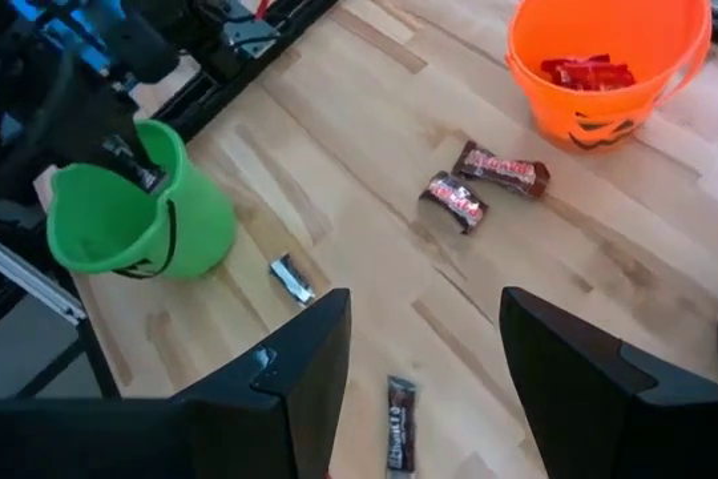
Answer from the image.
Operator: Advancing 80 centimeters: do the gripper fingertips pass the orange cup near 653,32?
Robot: yes
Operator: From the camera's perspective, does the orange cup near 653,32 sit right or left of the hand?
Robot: right
